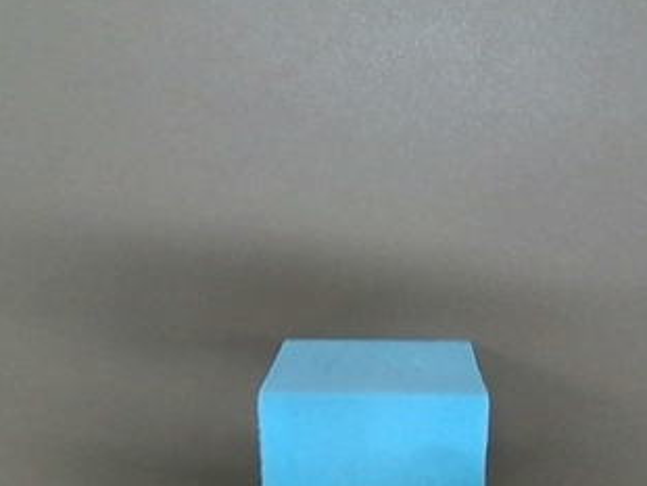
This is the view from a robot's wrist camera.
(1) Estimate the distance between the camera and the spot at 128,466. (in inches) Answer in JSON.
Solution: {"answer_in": 11}
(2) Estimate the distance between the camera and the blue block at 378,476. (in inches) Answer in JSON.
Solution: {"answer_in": 8}
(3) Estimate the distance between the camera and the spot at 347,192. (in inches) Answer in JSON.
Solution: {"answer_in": 10}
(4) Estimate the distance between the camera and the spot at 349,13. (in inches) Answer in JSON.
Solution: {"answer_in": 10}
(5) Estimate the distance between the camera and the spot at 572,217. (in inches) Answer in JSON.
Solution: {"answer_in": 10}
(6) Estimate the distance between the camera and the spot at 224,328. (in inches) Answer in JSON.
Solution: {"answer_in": 11}
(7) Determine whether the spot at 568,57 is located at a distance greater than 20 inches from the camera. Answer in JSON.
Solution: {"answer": false}
